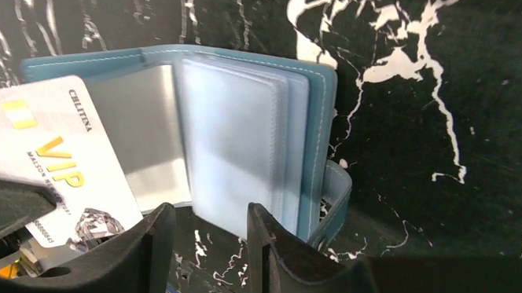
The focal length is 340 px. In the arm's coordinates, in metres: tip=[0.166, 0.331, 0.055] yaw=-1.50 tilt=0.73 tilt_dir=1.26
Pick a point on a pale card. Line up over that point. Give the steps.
Pale card: at (49, 167)
Spot straight below the gripper: (249, 177)
Error right in the image ~ -0.056 m
Error up in the image ~ 0.018 m
Image right, in the arm's axes = (cos(yaw), sin(yaw)) = (cos(-1.50), sin(-1.50)) = (0.071, -0.997)
Image up, in the arm's axes = (-sin(yaw), cos(yaw)) = (0.997, 0.071)
Move = error right * image right + error up * image up = -0.056 * (0.071, -0.997) + 0.018 * (0.997, 0.071) = (0.014, 0.057) m
Target = tip + move = (0.166, 0.331) + (0.014, 0.057) = (0.180, 0.388) m
Length of the move = sqrt(0.014**2 + 0.057**2) = 0.059 m
Lined up before the move (within 0.02 m)? 0.059 >= 0.02, so no
